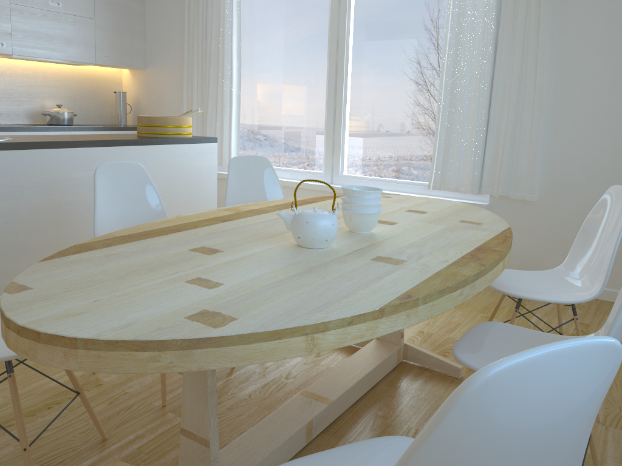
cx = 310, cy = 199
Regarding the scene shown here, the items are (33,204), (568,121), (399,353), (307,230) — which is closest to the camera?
(307,230)

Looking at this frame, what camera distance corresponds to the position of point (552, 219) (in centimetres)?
366

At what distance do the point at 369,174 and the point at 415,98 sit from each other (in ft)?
2.39

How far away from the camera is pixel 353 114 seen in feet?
14.8

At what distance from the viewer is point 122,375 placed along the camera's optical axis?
7.57 ft

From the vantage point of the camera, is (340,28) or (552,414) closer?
(552,414)

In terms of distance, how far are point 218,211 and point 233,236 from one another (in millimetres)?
467

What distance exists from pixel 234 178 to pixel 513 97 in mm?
1984

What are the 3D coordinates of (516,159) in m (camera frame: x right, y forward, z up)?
(1.40, 3.67, 0.27)

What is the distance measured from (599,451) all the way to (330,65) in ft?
11.3

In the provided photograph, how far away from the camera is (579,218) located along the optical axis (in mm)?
3562

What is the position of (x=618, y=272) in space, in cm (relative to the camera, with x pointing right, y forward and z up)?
(199, 347, -48)

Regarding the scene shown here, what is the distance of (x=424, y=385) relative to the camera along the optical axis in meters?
2.32

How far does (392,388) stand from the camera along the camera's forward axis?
2.28m

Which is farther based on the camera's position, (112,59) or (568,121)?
(112,59)

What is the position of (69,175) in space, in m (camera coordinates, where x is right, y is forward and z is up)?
(-1.32, 2.94, 0.13)

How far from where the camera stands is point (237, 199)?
294 centimetres

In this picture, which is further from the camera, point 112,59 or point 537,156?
point 112,59

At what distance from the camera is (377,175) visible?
4450 mm

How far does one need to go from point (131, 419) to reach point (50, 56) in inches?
154

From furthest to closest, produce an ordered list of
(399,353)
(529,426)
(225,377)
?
(399,353)
(225,377)
(529,426)

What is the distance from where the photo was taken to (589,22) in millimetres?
3404

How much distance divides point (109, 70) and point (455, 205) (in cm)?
453
